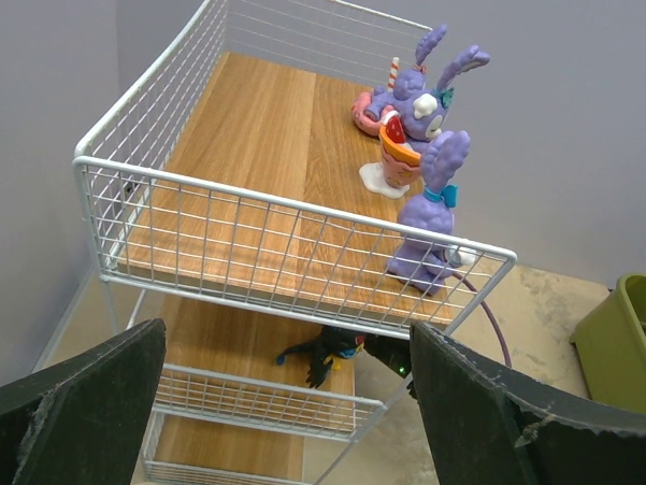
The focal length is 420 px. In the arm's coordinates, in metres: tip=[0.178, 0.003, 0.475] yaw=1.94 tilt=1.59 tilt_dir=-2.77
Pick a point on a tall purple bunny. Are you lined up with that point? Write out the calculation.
Tall purple bunny: pixel (429, 210)
Where the gripper would land if lowered straight down: (261, 396)
Error right in the picture ≈ 0.076 m
Error up in the picture ≈ 0.089 m
Picture right, in the arm's axes = (cos(yaw), sin(yaw)) = (cos(1.94), sin(1.94)) = (-0.361, 0.933)
Picture up, in the arm's axes = (-sin(yaw), cos(yaw)) = (-0.933, -0.361)
Move = error right × picture right + error up × picture up = 0.076 × (-0.361, 0.933) + 0.089 × (-0.933, -0.361) = (-0.110, 0.039) m
New position = tip + move = (0.178, 0.003) + (-0.110, 0.039) = (0.068, 0.042) m
Distance to move = √((-0.110)² + 0.039²) = 0.117 m
Lined up (within 0.02 m)? 0.117 ≥ 0.02, so no
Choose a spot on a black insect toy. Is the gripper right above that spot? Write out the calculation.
Black insect toy: pixel (321, 353)
Where the gripper would land if lowered straight down: (261, 396)
Error right in the picture ≈ 0.067 m
Error up in the picture ≈ 0.108 m
Picture right, in the arm's axes = (cos(yaw), sin(yaw)) = (cos(1.94), sin(1.94)) = (-0.361, 0.933)
Picture up, in the arm's axes = (-sin(yaw), cos(yaw)) = (-0.933, -0.361)
Move = error right × picture right + error up × picture up = 0.067 × (-0.361, 0.933) + 0.108 × (-0.933, -0.361) = (-0.125, 0.024) m
New position = tip + move = (0.178, 0.003) + (-0.125, 0.024) = (0.053, 0.027) m
Distance to move = √((-0.125)² + 0.024²) = 0.127 m
Lined up (within 0.02 m)? 0.127 ≥ 0.02, so no
